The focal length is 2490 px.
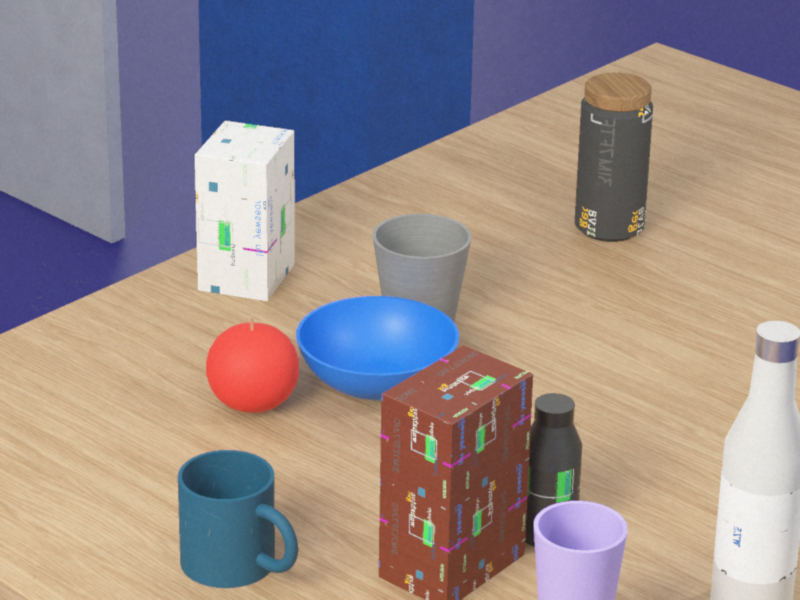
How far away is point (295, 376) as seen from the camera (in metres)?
2.051

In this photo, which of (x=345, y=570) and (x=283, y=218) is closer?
(x=345, y=570)

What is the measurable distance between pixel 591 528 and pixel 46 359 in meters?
0.589

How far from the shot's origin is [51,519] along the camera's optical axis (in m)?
1.921

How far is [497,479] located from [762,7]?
3566 mm

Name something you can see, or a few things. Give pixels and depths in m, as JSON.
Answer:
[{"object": "box", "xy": [454, 474], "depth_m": 1.772}]

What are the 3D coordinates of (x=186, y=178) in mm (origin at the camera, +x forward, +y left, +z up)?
(4458, 382, 217)

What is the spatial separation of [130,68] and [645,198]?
2.680m

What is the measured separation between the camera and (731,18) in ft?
16.999

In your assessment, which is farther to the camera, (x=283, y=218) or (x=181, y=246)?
(x=181, y=246)

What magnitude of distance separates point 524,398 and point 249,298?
490 mm

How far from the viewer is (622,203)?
7.644 feet

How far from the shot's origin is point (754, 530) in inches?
69.69

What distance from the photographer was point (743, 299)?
225.8 cm

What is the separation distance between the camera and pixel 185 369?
83.81 inches

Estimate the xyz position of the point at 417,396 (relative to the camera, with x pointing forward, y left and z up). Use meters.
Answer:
(1.781, -0.013, -0.069)

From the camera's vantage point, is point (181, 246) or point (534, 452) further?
point (181, 246)

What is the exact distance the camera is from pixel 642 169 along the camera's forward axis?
91.53 inches
